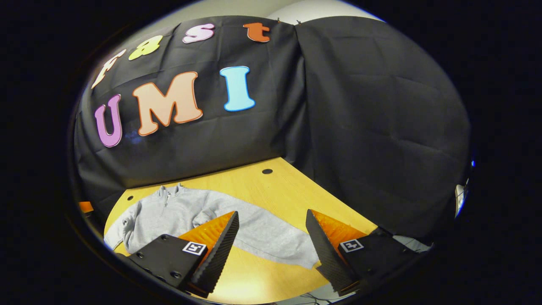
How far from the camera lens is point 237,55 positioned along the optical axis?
58.2 cm

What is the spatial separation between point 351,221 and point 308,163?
0.675m

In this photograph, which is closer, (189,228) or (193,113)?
(189,228)

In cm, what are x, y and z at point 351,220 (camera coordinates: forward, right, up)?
(32.0, 24.3, -22.3)

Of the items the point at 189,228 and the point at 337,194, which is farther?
the point at 337,194

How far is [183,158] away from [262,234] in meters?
0.593

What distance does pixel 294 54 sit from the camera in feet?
2.257

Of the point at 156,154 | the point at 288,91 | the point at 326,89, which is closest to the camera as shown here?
the point at 156,154

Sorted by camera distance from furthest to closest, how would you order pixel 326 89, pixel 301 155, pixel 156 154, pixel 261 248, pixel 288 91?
pixel 301 155 → pixel 288 91 → pixel 326 89 → pixel 156 154 → pixel 261 248

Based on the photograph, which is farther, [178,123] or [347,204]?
[347,204]

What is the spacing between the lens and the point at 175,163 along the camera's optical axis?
24.20 inches

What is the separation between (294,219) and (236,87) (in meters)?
0.755

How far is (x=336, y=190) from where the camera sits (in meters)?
0.834

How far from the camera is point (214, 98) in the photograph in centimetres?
61.7

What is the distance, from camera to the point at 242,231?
337mm

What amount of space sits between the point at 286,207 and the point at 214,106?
0.638m

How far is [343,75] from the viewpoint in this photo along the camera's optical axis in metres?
0.549

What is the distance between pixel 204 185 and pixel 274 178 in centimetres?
34.5

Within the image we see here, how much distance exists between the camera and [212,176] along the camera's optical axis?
2.248 feet

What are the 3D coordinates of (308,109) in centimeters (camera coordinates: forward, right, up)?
(87.1, 25.2, 36.2)

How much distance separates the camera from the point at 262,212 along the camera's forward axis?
16.03 inches

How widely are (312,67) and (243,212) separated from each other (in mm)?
998

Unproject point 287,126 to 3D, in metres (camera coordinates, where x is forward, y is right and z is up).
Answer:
(0.843, 0.099, 0.210)
